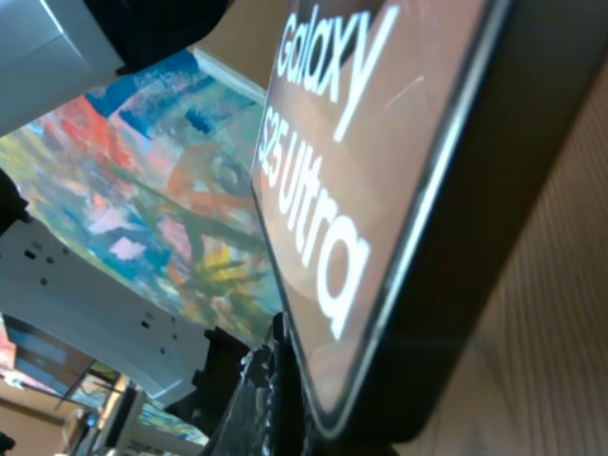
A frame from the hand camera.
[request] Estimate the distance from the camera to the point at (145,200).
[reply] about 42.6 inches
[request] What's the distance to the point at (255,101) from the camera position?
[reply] about 32.4 inches
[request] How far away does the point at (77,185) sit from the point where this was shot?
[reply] about 42.4 inches
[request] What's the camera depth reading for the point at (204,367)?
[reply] about 14.4 inches
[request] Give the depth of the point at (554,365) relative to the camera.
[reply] about 10.7 inches
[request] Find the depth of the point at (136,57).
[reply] about 7.2 inches
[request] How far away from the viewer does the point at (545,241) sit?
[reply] about 12.7 inches
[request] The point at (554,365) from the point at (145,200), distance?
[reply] about 40.0 inches
